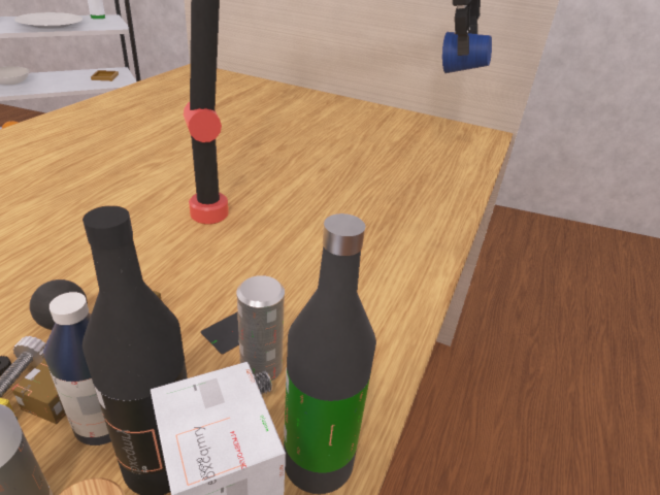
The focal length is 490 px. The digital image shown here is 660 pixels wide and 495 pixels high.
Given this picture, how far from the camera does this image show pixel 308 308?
0.391 meters

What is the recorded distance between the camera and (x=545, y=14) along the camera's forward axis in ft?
3.913

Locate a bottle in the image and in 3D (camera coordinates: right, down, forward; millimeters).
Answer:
(329,366), at (-1, 94, 386)

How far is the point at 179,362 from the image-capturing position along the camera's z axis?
414mm

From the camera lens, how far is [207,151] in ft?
2.654

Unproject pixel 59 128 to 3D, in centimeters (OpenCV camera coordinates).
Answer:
(-64.8, -28.5, 116.3)

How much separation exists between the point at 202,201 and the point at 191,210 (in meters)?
0.029

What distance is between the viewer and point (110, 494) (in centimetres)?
36.4

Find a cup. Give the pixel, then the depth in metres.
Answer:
(471,59), 0.882 metres

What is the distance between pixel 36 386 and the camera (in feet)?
1.734

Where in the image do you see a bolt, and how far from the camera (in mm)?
(26, 359), 573 mm

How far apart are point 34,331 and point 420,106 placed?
1154mm

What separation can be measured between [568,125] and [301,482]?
97.00 inches

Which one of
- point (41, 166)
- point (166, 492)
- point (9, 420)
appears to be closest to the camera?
point (9, 420)

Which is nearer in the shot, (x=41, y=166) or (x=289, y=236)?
(x=289, y=236)

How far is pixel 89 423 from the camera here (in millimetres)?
495

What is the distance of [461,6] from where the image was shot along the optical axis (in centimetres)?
81.1

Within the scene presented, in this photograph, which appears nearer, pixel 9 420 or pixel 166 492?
pixel 9 420

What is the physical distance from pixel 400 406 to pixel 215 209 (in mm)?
474

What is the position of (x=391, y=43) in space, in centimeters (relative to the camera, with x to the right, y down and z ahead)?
(17.3, -57.5, 137.7)
